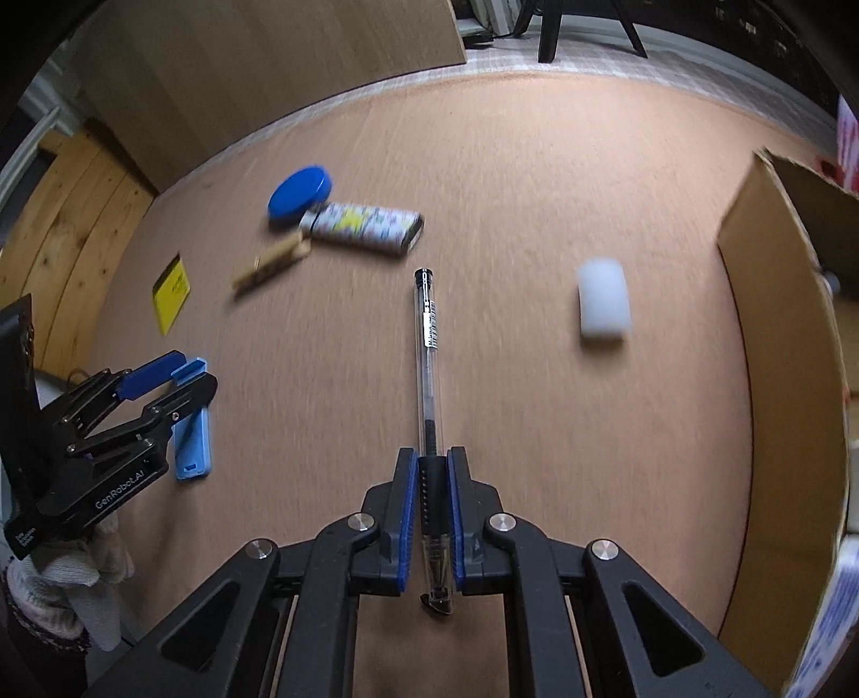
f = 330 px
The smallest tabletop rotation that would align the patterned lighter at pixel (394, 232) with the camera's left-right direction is 26 deg.
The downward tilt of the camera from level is 64 deg.
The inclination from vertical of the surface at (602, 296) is 79 deg.
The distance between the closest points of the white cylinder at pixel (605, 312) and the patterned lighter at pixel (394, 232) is 8.0 centimeters.
